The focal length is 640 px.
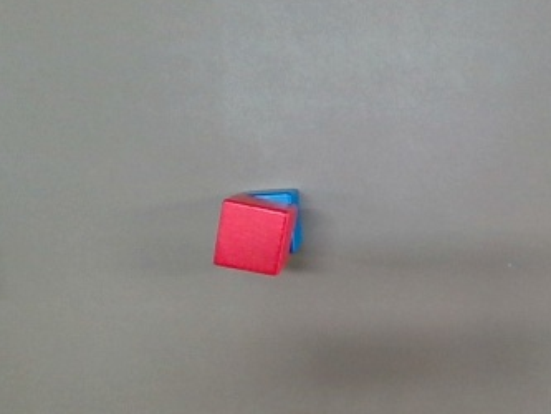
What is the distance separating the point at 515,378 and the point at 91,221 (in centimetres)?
40.3

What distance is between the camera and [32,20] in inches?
23.01

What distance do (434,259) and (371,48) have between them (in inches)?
7.39

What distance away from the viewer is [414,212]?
1.798 ft

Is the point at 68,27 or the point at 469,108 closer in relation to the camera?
the point at 469,108

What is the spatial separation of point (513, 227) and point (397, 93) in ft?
0.50

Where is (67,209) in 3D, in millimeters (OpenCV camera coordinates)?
(-180, 3, 596)

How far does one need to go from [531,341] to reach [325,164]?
9.57 inches

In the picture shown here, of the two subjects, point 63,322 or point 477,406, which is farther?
point 63,322

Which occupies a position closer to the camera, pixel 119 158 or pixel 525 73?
pixel 525 73

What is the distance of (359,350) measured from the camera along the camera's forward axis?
0.57 metres

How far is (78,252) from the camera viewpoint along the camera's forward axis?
599 millimetres

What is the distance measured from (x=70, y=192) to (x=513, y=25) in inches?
16.05

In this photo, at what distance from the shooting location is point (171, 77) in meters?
0.57

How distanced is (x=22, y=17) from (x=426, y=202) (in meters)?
0.38

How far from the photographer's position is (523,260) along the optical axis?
537 mm

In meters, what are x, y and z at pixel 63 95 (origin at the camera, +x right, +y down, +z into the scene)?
(-0.178, -0.094, 0.586)

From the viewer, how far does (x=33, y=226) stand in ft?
1.98

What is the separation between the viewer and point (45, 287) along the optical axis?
607 mm

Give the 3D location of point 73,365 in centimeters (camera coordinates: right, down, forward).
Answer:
(-18.2, 14.5, 61.1)

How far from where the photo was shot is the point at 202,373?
1.943 feet
